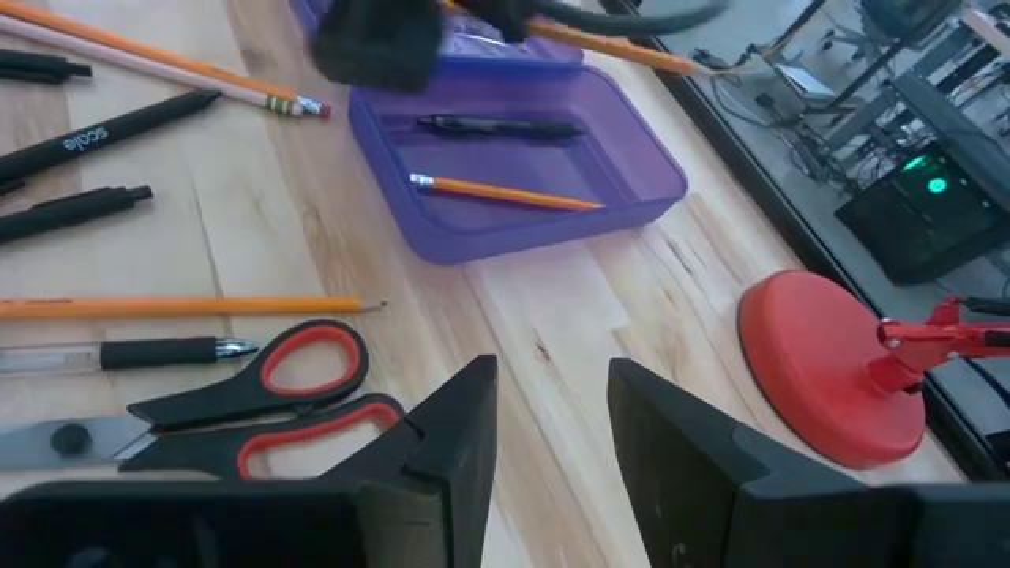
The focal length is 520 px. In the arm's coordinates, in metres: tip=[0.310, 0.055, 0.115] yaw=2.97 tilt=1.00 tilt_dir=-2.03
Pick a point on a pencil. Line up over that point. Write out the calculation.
Pencil: at (505, 193)
Spot straight below the gripper: (401, 497)
Error right in the picture ≈ 0.045 m
Error up in the picture ≈ 0.190 m
Picture right, in the arm's axes = (cos(yaw), sin(yaw)) = (cos(2.97), sin(2.97)) = (-0.985, 0.171)
Picture up, in the arm's axes = (-sin(yaw), cos(yaw)) = (-0.171, -0.985)
Move = error right × picture right + error up × picture up = 0.045 × (-0.985, 0.171) + 0.190 × (-0.171, -0.985) = (-0.077, -0.179) m
Goal = tip + move = (0.310, 0.055) + (-0.077, -0.179) = (0.233, -0.124) m
Length of the move = √((-0.077)² + (-0.179)²) = 0.195 m
Lined up to begin with (within 0.02 m)? 0.195 ≥ 0.02, so no
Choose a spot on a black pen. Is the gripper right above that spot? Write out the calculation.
Black pen: at (504, 128)
Spot straight below the gripper: (401, 497)
Error right in the picture ≈ 0.045 m
Error up in the picture ≈ 0.256 m
Picture right, in the arm's axes = (cos(yaw), sin(yaw)) = (cos(2.97), sin(2.97)) = (-0.985, 0.171)
Picture up, in the arm's axes = (-sin(yaw), cos(yaw)) = (-0.171, -0.985)
Move = error right × picture right + error up × picture up = 0.045 × (-0.985, 0.171) + 0.256 × (-0.171, -0.985) = (-0.088, -0.244) m
Goal = tip + move = (0.310, 0.055) + (-0.088, -0.244) = (0.222, -0.189) m
Length of the move = √((-0.088)² + (-0.244)²) = 0.259 m
Lined up (within 0.02 m)? 0.259 ≥ 0.02, so no
